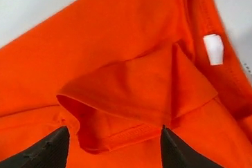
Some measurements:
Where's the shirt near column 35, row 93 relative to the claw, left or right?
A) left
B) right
A
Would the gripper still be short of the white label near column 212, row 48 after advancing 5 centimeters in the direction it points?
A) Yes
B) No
A
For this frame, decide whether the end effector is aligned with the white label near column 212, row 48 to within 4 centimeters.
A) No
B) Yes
A
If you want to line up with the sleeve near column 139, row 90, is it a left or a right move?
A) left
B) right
B
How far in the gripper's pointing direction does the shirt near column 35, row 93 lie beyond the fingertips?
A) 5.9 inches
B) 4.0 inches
A
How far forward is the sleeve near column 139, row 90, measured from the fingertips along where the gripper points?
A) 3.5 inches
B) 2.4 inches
A
